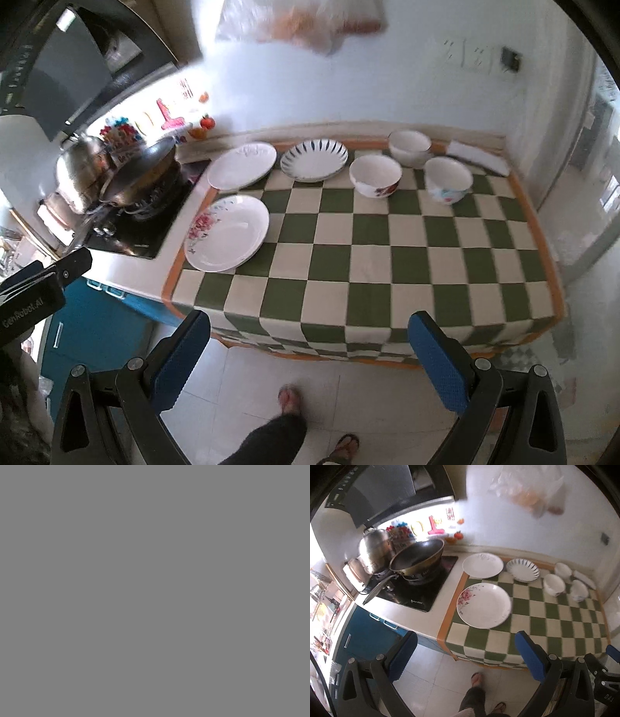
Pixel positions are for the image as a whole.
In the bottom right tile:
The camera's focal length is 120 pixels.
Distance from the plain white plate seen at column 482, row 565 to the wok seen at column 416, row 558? Approximately 382 millimetres.
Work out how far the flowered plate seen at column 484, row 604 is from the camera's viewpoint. Depth: 468 millimetres.
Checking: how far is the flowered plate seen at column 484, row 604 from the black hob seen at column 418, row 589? Best guess: 330 millimetres.
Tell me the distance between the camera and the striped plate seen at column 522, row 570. Depth: 566 millimetres.
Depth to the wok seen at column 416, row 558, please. That's 627 millimetres.
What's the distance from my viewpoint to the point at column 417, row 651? 1124 millimetres or so.
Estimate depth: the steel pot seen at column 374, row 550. Its depth is about 511 millimetres.
